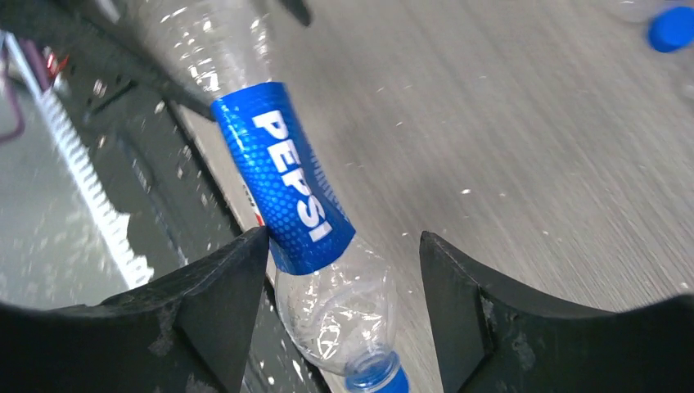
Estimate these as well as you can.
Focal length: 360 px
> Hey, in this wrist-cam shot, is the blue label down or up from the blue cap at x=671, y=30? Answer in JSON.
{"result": "down"}
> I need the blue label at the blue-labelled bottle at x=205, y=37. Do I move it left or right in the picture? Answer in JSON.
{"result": "left"}
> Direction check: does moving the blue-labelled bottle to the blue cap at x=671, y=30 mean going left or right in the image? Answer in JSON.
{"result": "right"}
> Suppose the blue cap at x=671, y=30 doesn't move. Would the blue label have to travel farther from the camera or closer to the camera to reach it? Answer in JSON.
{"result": "farther"}
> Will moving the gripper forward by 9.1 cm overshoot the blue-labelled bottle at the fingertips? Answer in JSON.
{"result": true}
